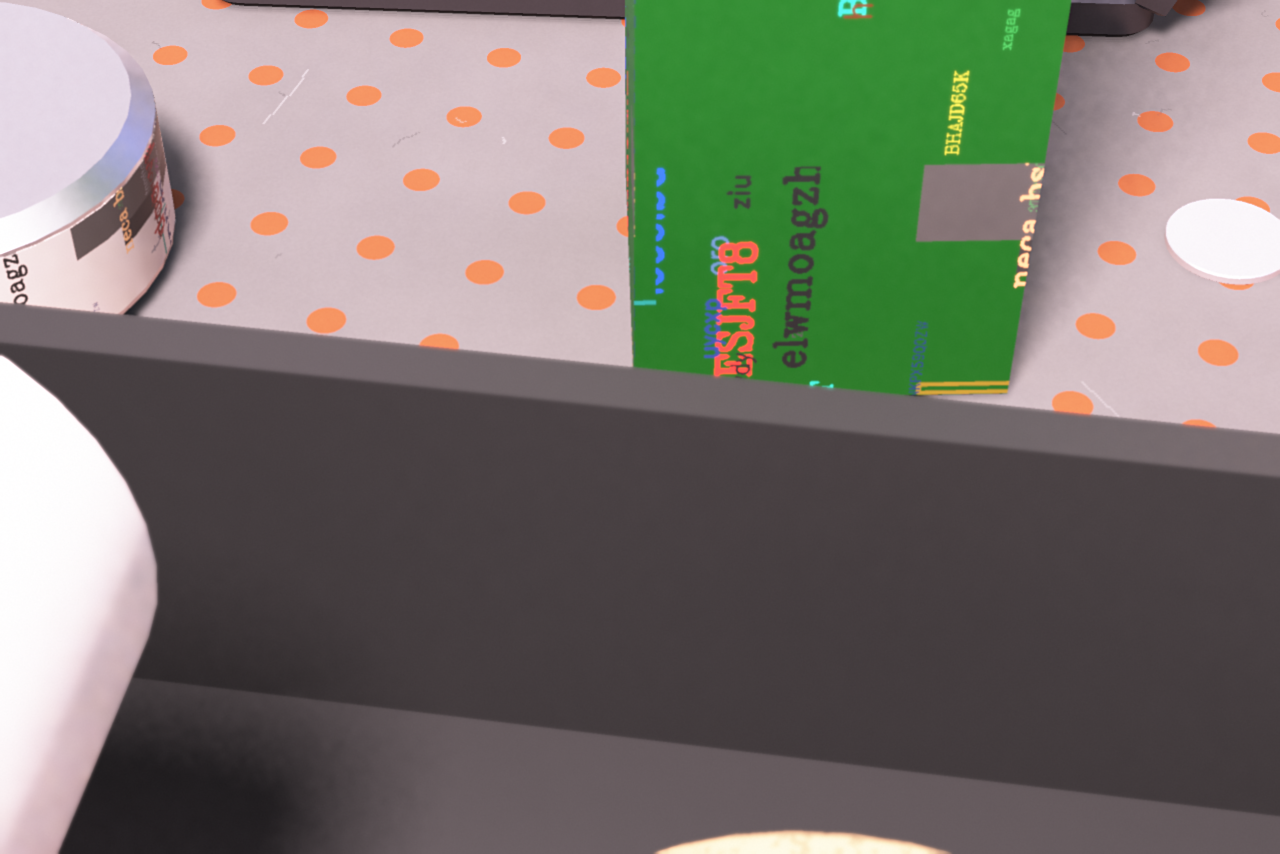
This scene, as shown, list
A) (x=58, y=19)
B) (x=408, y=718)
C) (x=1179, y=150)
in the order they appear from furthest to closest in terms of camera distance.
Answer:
(x=1179, y=150) → (x=58, y=19) → (x=408, y=718)

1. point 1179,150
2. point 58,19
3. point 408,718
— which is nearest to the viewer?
point 408,718

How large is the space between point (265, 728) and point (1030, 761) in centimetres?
12.1

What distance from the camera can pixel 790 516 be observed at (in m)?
0.310

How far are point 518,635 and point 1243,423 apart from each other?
0.497 feet

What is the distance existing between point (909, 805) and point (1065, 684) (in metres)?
0.033

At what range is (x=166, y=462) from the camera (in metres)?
0.322

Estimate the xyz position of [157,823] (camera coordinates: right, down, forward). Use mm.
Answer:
(-74, 61, 338)

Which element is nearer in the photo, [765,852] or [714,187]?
[765,852]

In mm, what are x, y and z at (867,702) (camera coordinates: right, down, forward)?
(35, 42, 336)

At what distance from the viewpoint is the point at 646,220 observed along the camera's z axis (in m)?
0.381

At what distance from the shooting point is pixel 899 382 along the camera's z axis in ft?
1.342

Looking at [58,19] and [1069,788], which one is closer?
[1069,788]

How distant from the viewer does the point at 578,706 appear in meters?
0.347

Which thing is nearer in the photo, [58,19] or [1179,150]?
[58,19]

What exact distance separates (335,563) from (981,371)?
136 millimetres

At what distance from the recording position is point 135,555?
0.241 metres

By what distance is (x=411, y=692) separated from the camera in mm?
351

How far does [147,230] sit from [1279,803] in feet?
0.757

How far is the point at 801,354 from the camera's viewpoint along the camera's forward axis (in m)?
0.403

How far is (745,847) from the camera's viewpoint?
23.9 centimetres

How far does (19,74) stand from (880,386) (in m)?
0.176

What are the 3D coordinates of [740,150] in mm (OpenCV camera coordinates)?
(17, -47, 371)
